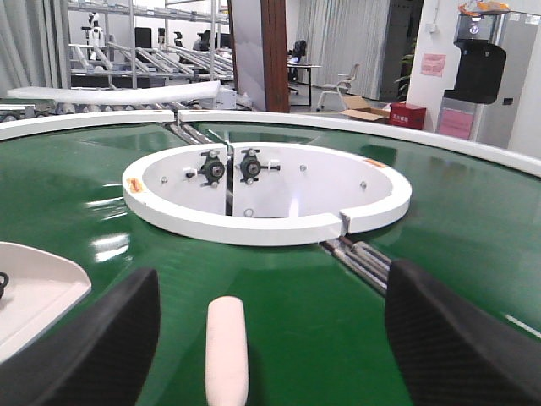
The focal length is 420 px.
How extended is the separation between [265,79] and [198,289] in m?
1.634

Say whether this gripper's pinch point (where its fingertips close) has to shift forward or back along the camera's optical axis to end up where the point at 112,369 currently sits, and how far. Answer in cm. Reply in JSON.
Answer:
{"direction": "back", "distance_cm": 3.3}

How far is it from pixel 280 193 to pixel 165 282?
0.674 meters

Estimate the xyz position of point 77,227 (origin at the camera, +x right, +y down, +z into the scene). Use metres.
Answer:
(-0.339, 0.064, 0.720)

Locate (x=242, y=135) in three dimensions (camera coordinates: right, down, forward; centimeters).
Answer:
(-11.2, -19.1, 147.2)

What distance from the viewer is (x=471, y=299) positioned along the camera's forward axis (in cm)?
60.5

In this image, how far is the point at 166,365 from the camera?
0.442 m

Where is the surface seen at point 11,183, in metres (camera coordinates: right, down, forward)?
(-0.557, -0.012, 0.888)

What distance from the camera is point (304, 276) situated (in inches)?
24.60

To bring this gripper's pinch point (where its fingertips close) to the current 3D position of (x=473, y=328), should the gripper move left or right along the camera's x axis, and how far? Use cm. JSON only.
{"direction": "right", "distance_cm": 3.8}

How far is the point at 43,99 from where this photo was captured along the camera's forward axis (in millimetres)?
1848

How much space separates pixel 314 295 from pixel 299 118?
122.1 centimetres

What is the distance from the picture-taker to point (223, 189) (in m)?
1.176

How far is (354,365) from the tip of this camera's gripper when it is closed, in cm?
38.5

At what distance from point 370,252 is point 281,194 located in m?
0.539

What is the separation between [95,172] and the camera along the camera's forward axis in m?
0.985

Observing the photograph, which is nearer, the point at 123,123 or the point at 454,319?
the point at 454,319

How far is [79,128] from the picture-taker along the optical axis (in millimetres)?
1367

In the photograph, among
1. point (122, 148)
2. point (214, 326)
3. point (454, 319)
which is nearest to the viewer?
point (454, 319)

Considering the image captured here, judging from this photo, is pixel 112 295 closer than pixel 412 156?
Yes

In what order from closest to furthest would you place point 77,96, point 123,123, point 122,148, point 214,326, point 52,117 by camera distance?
point 214,326 → point 122,148 → point 52,117 → point 123,123 → point 77,96

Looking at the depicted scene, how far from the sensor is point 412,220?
86.2 centimetres

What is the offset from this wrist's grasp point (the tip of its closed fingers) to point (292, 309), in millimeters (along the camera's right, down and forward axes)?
(24, 127, 426)

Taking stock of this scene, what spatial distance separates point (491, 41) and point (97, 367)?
3349mm

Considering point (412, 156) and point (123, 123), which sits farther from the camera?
point (123, 123)

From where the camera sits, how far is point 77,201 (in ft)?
2.697

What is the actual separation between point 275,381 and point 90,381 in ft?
1.284
